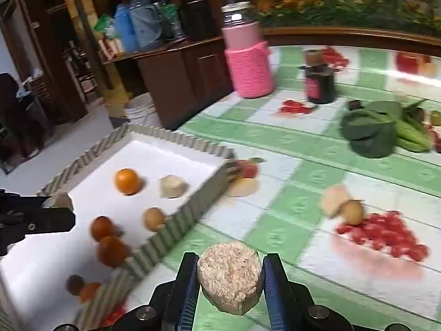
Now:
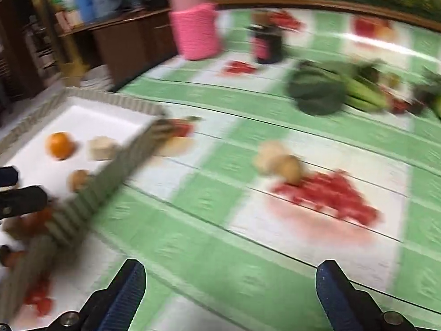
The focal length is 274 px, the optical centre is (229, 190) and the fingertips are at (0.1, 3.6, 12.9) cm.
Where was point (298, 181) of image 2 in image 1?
[359, 222]
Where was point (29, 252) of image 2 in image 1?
[108, 285]
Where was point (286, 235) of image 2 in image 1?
[351, 272]
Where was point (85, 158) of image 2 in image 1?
[156, 195]
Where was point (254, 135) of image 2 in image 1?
[315, 178]
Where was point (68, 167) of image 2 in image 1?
[140, 204]
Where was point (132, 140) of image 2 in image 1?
[203, 181]
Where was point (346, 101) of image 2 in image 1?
[396, 143]
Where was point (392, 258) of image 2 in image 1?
[438, 289]
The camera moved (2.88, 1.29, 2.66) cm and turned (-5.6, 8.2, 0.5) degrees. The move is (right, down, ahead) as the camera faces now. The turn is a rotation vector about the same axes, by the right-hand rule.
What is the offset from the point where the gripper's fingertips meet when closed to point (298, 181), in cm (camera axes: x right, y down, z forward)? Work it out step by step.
Match in image 1: (359, 222)
Lens distortion: too large to triangulate
Depth ≈ 22.3 cm
Right of the camera ≈ 5.8 cm
Down from the camera ≈ -0.8 cm
From the fingertips = (right, down, depth) - fingertips = (5.8, -0.8, 22.3) - (0.1, 3.6, 12.9) = (5.7, -4.4, 9.4) cm
Between the fingers? no
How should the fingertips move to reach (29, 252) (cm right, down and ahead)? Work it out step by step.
Match in image 1: (108, 285)
Lens distortion: too large to triangulate
Depth ≈ 17.5 cm
Right of the camera ≈ -16.3 cm
Down from the camera ≈ 5.1 cm
From the fingertips = (right, down, depth) - fingertips = (-16.3, 5.1, 17.5) - (0.1, 3.6, 12.9) = (-16.4, 1.5, 4.6) cm
Between the fingers? no
